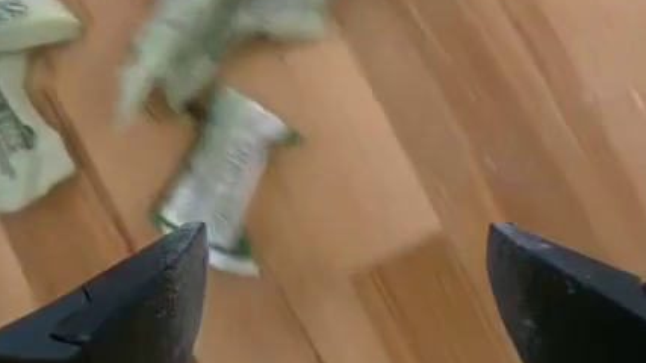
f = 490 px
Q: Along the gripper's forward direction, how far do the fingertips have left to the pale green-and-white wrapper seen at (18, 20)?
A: Roughly 59 millimetres ahead of the tips.
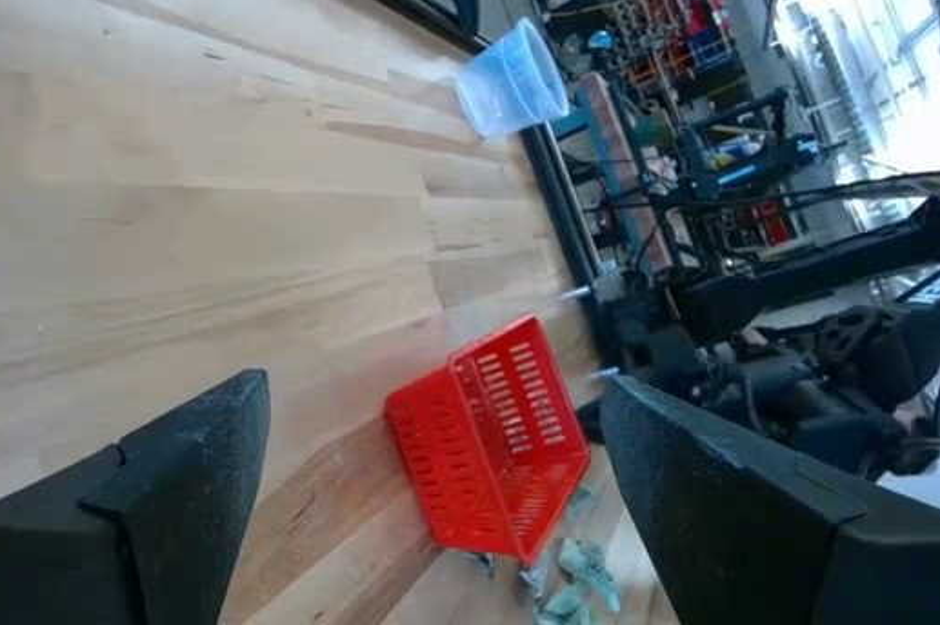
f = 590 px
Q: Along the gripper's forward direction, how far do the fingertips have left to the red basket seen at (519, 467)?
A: Roughly 260 millimetres ahead of the tips.
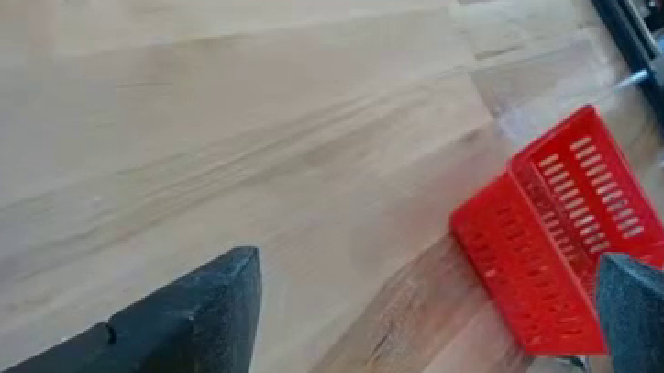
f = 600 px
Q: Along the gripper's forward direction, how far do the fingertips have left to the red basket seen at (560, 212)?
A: Roughly 290 millimetres ahead of the tips.
